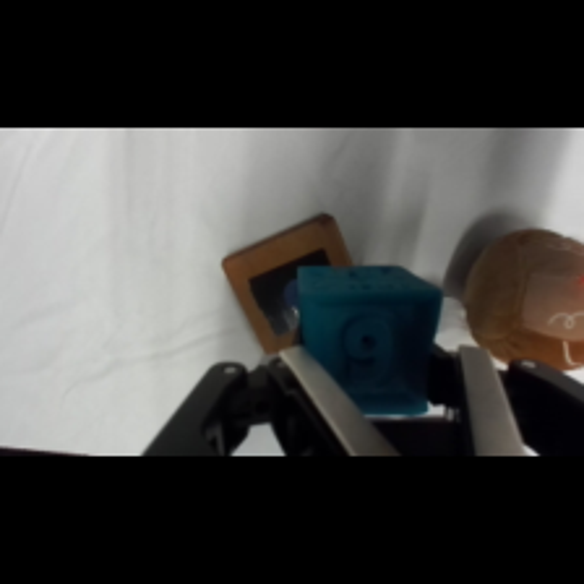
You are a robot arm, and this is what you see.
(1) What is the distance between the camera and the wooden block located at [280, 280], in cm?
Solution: 23.1 centimeters.
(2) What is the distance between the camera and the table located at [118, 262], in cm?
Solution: 26.6 centimeters.
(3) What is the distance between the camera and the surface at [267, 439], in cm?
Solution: 30.5 centimeters.
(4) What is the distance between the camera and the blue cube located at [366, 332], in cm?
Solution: 12.4 centimeters.
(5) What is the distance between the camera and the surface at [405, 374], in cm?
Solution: 12.9 centimeters.
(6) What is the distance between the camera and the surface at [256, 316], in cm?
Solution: 23.9 centimeters.
